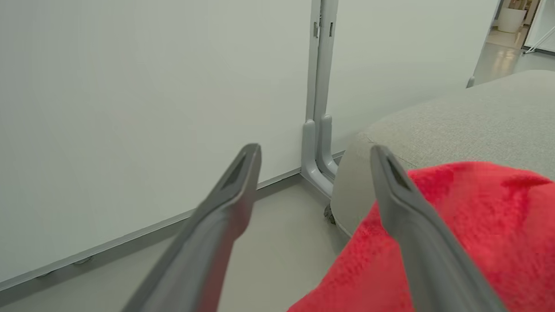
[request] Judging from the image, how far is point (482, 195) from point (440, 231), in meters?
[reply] About 0.098 m
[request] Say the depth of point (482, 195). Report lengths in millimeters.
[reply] About 138 mm
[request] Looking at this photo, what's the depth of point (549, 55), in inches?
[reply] About 118.9 in
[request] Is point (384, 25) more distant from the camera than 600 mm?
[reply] Yep
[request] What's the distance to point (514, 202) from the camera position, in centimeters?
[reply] About 12.7 cm
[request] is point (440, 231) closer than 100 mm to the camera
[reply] Yep
